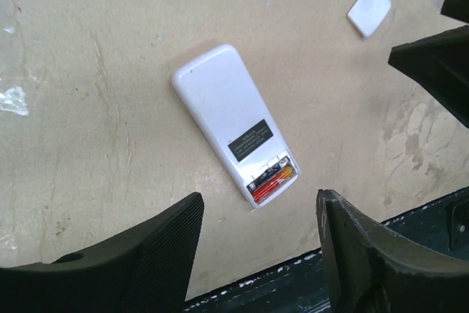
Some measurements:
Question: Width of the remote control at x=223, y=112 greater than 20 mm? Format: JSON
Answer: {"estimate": true}

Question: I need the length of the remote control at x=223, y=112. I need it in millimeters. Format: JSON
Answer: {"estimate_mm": 132}

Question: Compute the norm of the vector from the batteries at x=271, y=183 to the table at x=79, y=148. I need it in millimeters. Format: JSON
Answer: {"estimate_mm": 146}

